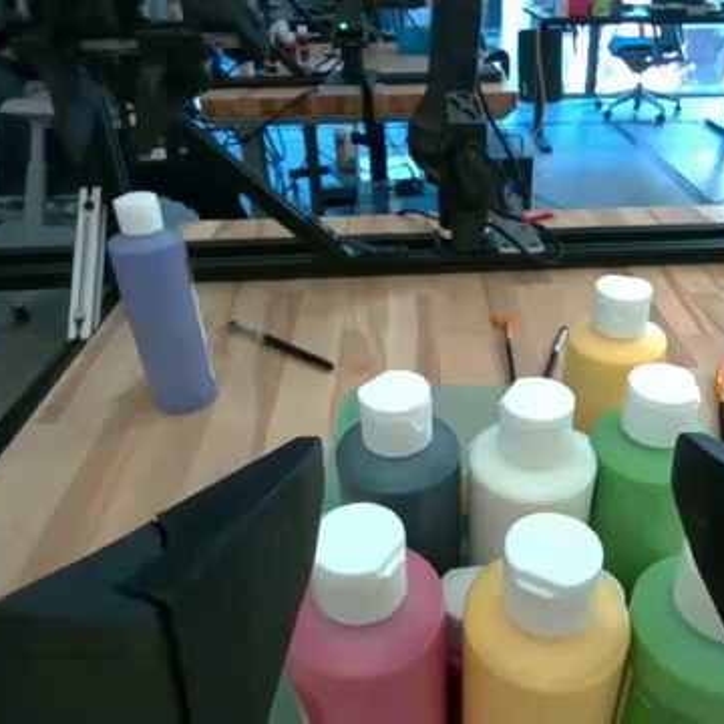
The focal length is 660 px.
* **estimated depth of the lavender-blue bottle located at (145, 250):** 43.1 cm
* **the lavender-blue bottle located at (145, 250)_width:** 4.6 cm
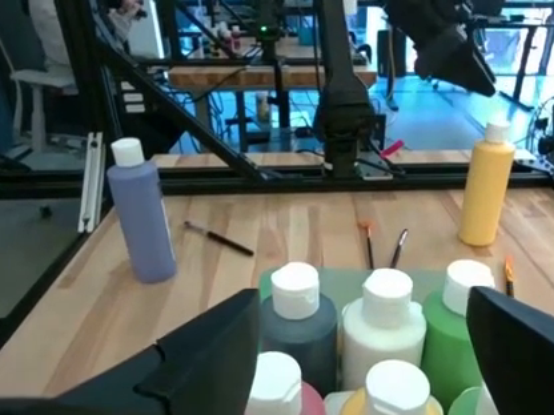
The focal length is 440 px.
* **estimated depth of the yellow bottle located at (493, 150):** 51.5 cm
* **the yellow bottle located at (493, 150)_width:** 4.7 cm
